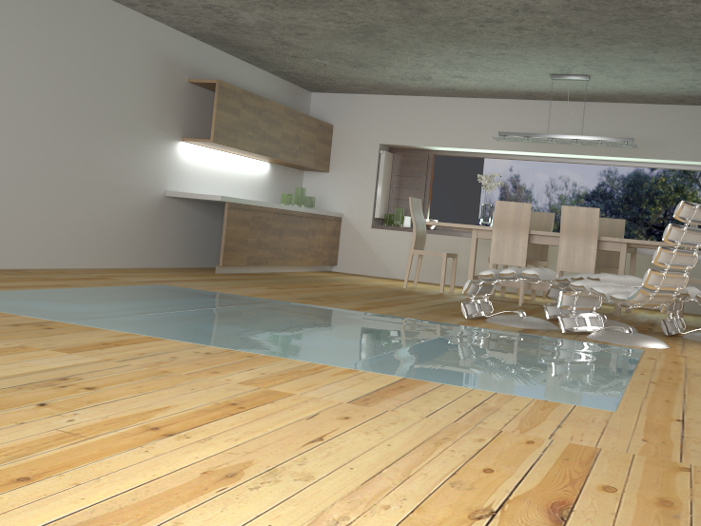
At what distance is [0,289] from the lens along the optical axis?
5238 millimetres

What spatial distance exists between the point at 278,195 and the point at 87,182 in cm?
380

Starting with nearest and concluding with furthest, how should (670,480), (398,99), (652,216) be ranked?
(670,480) < (652,216) < (398,99)

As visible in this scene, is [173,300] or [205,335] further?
[173,300]

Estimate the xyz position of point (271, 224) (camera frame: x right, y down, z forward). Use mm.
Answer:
(-898, -435, 9596)

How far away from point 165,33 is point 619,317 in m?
5.27

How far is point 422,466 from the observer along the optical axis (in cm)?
214

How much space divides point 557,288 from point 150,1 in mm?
4366

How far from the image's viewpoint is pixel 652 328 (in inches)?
281

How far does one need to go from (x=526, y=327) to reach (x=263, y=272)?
14.1 feet

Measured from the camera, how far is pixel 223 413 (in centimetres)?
251

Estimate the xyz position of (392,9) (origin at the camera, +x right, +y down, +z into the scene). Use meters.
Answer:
(0.35, -2.12, 6.97)

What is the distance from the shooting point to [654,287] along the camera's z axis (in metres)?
5.48

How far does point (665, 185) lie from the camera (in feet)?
34.1

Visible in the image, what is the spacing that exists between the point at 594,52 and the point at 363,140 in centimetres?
421

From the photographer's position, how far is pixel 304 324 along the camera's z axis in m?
4.94

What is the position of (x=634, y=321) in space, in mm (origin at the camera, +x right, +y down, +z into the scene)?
(2593, 536, 7698)

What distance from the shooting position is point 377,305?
6.73 meters

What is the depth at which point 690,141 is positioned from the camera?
9.89 metres

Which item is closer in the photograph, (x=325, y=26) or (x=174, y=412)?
(x=174, y=412)

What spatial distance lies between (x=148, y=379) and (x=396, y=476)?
1.19 metres

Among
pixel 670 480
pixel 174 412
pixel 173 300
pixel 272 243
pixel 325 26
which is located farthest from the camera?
pixel 272 243

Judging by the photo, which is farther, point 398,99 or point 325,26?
point 398,99
